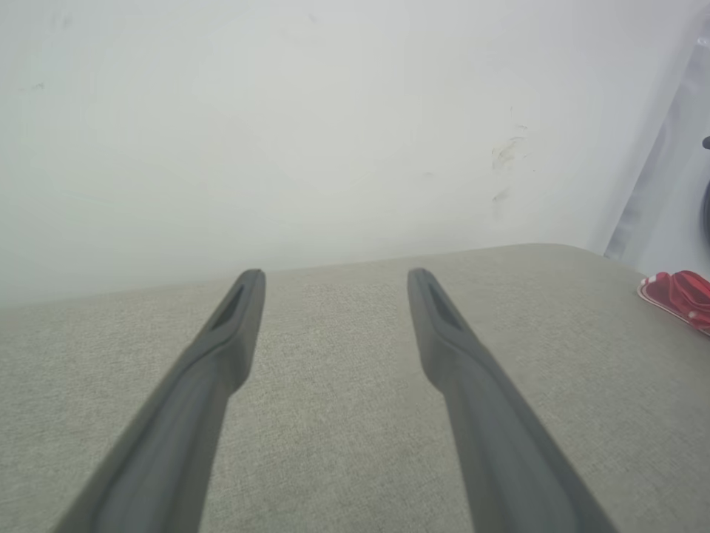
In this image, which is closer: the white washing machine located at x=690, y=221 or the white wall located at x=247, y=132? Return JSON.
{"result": "white wall"}
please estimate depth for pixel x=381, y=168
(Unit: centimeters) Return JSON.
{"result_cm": 63.4}
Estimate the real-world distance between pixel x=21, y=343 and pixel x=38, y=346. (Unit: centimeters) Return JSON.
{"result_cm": 1.6}
